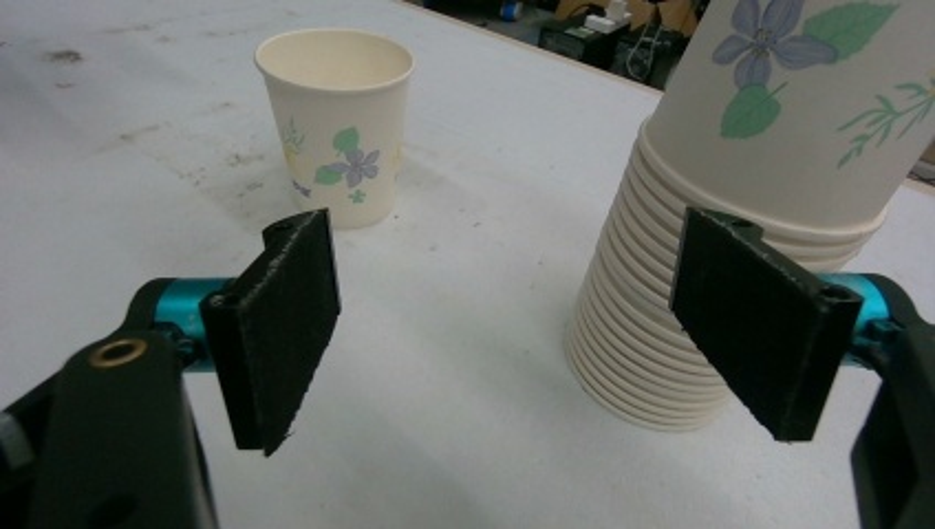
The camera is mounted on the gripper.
What is the maximum extent of the cup at (336, 71) in inches? A rough figure will do. -> 4 inches
How wide is the cup at (336, 71) from the gripper's point of view in inches? A rough figure will do. -> 2 inches
